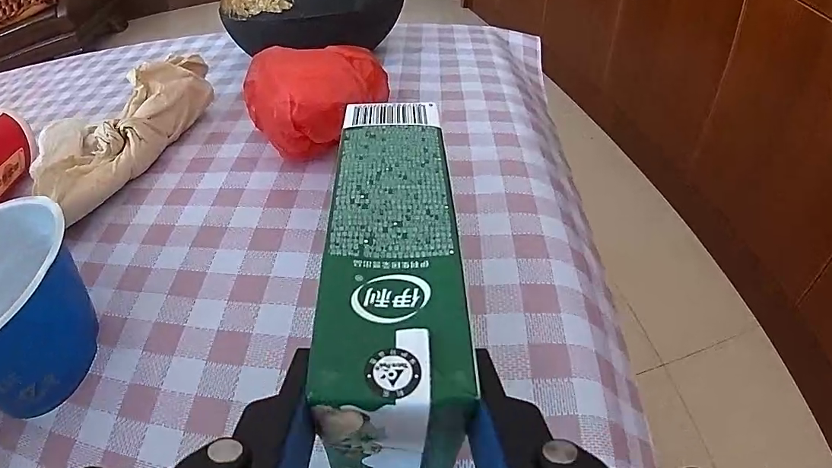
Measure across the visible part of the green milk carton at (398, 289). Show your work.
Physical size: about 3.6 cm
Edge pixels: (318, 289), (465, 289)
Apparent size = 465 - 318 = 147 px
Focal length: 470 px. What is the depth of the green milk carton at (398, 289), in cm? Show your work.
Depth = focal length * physical size / apparent size = 470 * 3.6 / 147 = 11.5 cm
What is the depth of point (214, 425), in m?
0.139
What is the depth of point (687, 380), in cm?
61.6
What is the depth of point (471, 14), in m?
1.886
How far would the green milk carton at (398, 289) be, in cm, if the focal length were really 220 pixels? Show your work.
Depth = focal length * physical size / apparent size = 220 * 3.6 / 147 = 5.4 cm
